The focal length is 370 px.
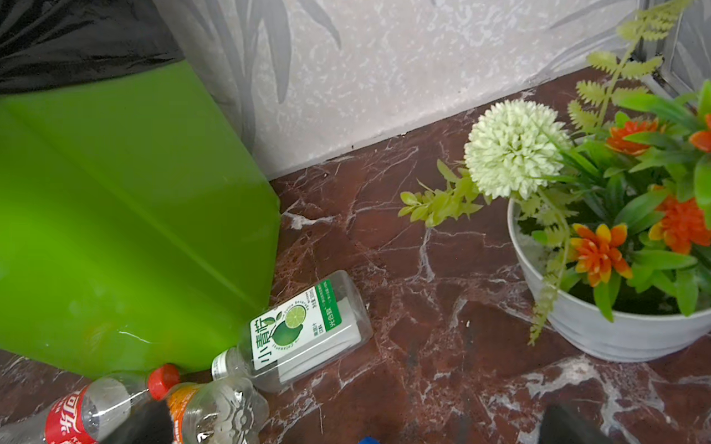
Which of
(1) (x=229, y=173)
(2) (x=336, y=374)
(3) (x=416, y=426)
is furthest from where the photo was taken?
(1) (x=229, y=173)

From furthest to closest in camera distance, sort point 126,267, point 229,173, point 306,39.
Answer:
point 306,39 → point 229,173 → point 126,267

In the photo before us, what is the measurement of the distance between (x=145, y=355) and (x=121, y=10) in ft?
0.998

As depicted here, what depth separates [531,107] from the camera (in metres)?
0.236

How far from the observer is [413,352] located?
348mm

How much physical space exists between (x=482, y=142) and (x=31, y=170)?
0.281m

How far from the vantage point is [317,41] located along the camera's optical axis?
476mm

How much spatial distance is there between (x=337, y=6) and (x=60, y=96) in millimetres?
316

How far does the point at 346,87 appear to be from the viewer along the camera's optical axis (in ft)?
1.710

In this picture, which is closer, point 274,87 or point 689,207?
point 689,207

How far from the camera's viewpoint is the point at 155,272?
30.2 centimetres

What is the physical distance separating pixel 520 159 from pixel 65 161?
0.956ft

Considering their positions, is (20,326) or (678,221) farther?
(20,326)

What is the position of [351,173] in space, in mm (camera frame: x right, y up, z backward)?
(-6, 65, -524)

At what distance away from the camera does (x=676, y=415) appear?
256mm

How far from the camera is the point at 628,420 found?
26.4cm

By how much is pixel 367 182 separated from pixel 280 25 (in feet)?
0.713

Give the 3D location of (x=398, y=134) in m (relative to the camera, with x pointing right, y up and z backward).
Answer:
(0.061, 0.119, -0.533)

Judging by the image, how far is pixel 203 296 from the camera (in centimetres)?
34.8

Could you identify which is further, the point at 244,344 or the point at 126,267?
the point at 244,344

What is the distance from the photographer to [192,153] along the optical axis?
37.1 centimetres

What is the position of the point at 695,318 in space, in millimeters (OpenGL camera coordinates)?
(165, -43, -185)

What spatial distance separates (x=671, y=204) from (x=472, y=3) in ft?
1.190
